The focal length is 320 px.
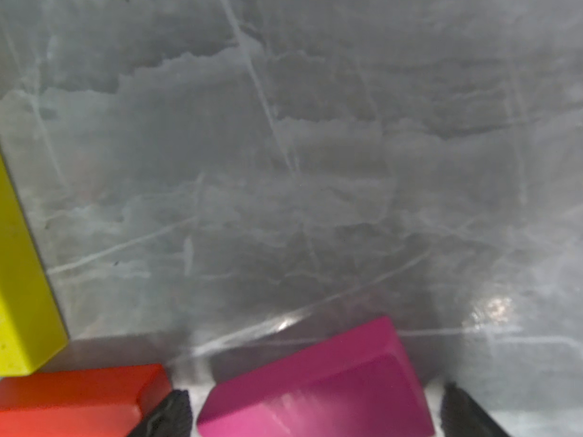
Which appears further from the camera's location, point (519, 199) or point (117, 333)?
point (117, 333)

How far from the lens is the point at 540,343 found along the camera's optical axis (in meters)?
0.086

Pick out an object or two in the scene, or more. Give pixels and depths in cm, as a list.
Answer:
- short red-orange wooden block (55, 421): 9.5 cm

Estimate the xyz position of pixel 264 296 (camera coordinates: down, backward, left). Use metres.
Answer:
(0.021, -0.093, 0.008)

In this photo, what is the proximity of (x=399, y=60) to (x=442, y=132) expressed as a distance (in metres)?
0.019

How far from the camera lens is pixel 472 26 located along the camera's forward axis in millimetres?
70

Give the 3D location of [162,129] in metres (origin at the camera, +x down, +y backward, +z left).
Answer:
(-0.022, -0.085, 0.033)

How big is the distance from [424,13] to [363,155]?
3.1 cm

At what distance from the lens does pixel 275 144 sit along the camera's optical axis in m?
0.082

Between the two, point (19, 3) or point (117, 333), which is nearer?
point (19, 3)

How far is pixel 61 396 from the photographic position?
9.7 cm

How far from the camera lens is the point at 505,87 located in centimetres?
7.2

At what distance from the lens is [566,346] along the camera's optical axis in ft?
0.279

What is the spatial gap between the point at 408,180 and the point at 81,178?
8.9cm

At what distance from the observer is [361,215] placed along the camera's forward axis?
0.275 ft

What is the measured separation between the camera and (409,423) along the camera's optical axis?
0.265 feet

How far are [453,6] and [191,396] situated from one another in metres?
0.126
